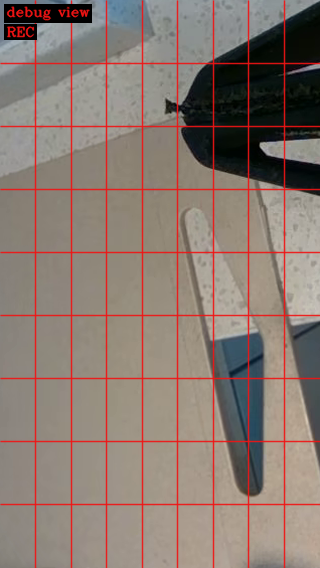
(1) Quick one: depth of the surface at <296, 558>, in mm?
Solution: 351 mm
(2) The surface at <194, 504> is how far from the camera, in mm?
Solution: 381 mm
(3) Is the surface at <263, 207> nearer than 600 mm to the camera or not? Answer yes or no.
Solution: yes
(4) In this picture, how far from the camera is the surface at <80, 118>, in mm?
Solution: 386 mm
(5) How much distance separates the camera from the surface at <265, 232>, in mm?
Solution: 330 mm
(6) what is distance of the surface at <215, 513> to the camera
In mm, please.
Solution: 374 mm
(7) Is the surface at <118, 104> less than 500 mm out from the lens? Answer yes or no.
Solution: yes
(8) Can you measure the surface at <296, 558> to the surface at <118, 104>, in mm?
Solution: 260 mm
